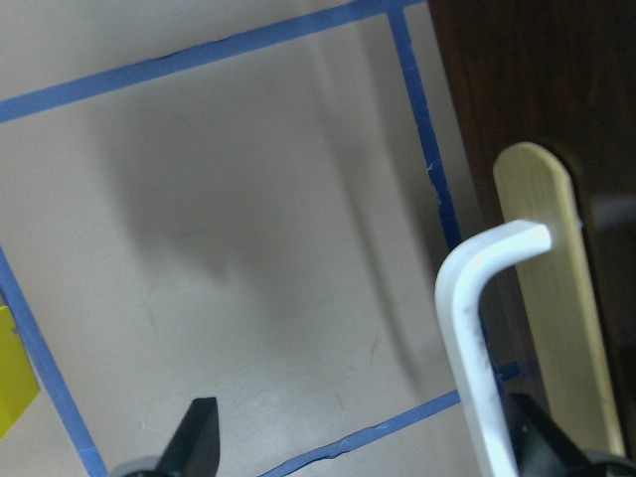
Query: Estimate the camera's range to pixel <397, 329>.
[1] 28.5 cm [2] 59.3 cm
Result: 1
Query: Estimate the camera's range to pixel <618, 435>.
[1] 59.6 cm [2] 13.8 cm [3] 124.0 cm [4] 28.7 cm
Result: 2
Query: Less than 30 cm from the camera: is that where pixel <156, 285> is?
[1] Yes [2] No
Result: 1
